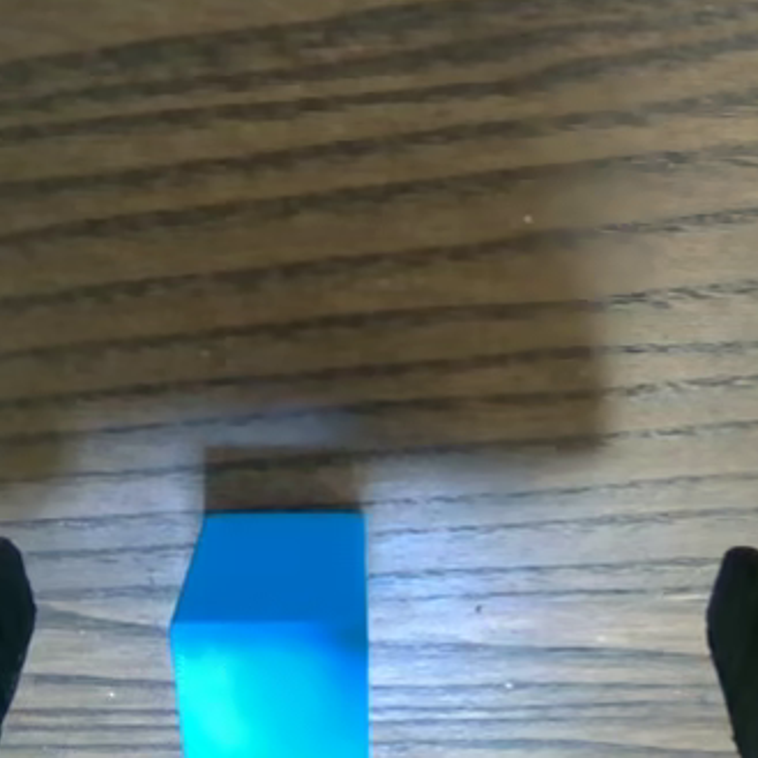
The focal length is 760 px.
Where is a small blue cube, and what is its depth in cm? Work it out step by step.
Location: (273, 634)
Endpoints: (171, 632), (365, 632)
Apparent size = 365 - 171 = 194 px
Actual size: about 2.5 cm
Distance from the camera = focal length * actual size / apparent size = 760 * 2.5 / 194 = 9.8 cm
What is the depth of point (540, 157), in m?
0.10
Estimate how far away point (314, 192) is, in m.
0.10
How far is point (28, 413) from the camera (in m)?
0.11
